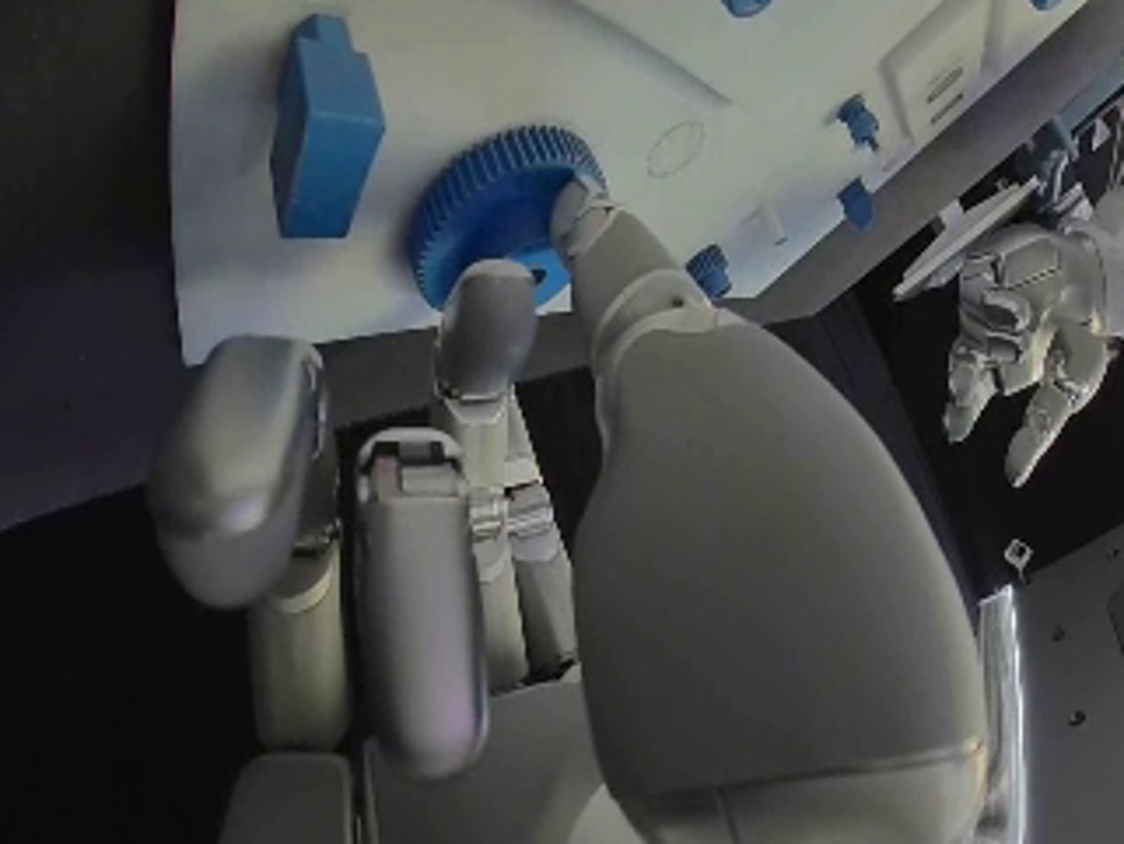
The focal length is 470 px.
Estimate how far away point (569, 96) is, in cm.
10.8
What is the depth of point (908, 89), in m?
0.173
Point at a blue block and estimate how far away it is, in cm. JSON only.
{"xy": [320, 127], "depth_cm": 5.4}
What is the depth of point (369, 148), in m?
0.060
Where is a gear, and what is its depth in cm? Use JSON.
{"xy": [491, 215], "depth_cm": 11.2}
